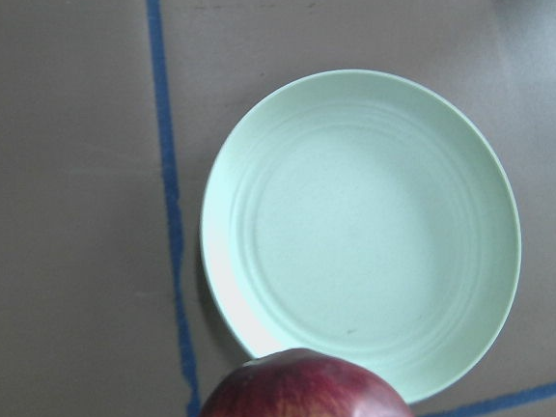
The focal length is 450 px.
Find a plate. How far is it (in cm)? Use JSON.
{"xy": [362, 232], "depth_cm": 32.7}
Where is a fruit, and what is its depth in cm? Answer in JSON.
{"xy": [309, 402], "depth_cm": 13.9}
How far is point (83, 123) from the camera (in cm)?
31.5
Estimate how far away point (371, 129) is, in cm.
33.8
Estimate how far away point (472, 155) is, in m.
0.336
